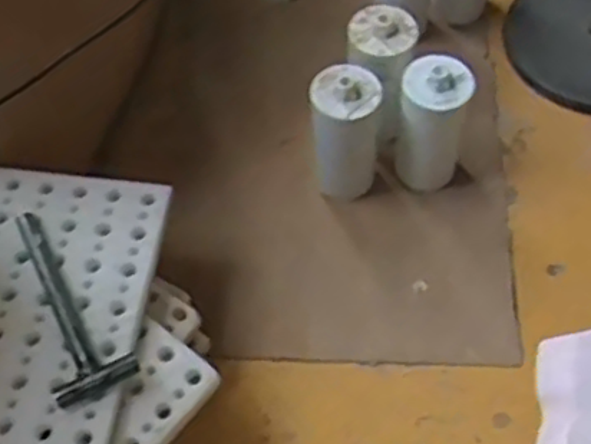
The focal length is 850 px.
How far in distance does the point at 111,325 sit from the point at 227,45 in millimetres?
812

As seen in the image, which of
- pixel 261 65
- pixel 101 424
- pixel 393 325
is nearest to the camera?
pixel 101 424

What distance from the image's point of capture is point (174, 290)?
1.40 metres

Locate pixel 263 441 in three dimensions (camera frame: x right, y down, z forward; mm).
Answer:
(-54, 368, 1428)

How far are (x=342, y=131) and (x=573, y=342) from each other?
42.60 inches

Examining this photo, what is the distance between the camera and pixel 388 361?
1.54m

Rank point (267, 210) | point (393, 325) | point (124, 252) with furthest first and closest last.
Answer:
point (267, 210)
point (393, 325)
point (124, 252)

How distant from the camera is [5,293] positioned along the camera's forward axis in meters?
1.32

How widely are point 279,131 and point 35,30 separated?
2.394 ft

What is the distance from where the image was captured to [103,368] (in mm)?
1235

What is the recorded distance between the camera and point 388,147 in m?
1.61

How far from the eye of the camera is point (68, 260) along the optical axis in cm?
135.1

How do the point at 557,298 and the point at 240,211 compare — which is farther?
the point at 240,211

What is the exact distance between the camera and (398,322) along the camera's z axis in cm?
155.5

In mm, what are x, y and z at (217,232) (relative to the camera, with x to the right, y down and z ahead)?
(-165, 21, 1788)

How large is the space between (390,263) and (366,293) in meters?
0.07

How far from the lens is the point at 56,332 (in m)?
1.28

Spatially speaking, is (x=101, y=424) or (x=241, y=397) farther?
(x=241, y=397)

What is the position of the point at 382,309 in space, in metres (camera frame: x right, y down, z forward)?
(0.160, 0.161, 1.574)

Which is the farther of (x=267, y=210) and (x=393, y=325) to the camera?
(x=267, y=210)

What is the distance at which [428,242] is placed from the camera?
156.6cm

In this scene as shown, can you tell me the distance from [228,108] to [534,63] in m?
0.71

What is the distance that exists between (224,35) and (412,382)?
87.3 centimetres
